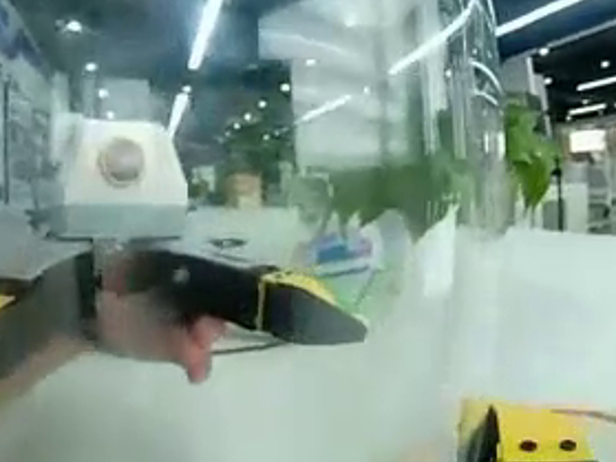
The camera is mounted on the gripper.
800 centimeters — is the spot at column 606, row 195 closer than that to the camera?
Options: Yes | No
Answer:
Yes
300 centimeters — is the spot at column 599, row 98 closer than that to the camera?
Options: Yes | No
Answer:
No
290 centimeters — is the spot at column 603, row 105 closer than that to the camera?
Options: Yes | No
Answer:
No
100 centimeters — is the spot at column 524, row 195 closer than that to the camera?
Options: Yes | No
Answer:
Yes
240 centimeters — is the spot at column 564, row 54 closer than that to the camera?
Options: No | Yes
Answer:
No
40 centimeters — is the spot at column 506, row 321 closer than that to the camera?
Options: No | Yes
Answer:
No
